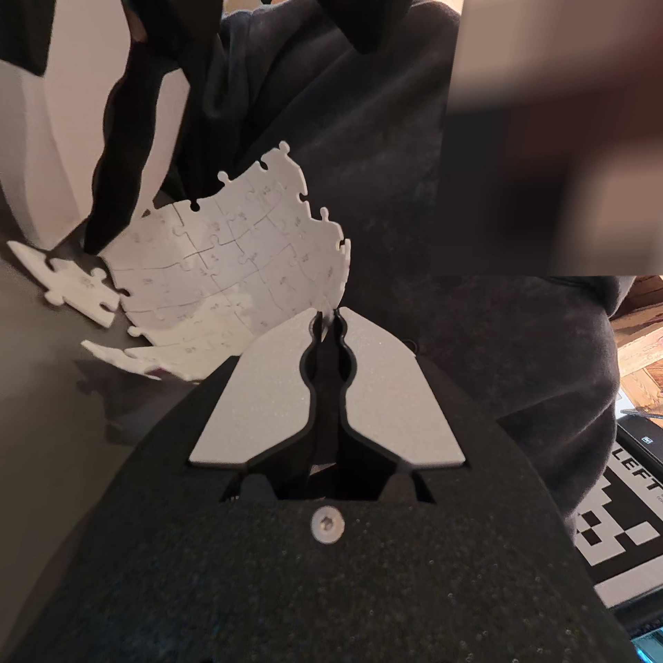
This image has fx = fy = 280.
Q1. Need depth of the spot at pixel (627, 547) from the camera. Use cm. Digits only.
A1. 42.9

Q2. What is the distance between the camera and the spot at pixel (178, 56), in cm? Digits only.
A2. 12.1

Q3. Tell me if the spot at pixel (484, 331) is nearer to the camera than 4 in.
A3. Nope.

